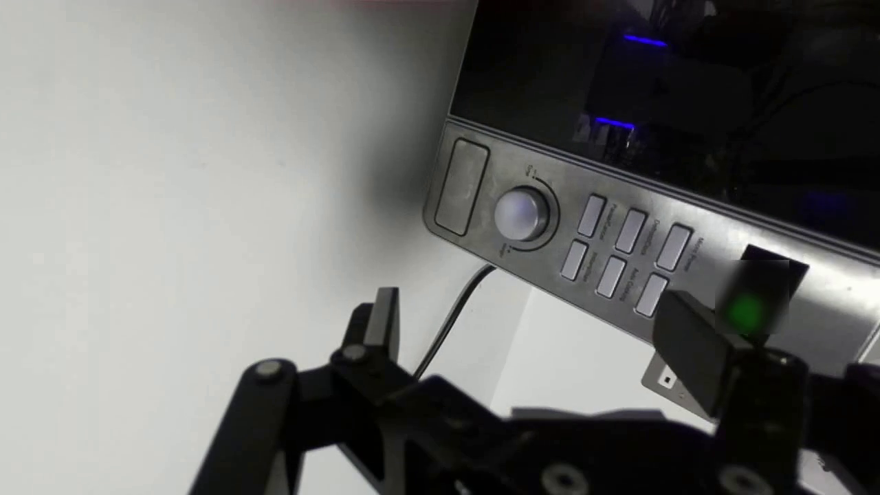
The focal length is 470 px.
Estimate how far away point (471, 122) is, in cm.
29.2
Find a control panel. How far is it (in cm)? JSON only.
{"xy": [619, 196], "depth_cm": 24.5}
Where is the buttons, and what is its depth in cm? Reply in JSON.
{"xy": [630, 231], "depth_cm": 24.3}
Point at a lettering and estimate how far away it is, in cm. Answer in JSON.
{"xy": [694, 253], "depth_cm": 22.8}
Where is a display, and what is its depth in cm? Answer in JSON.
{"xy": [766, 282], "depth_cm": 21.2}
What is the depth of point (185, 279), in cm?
22.2
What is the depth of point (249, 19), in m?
0.195
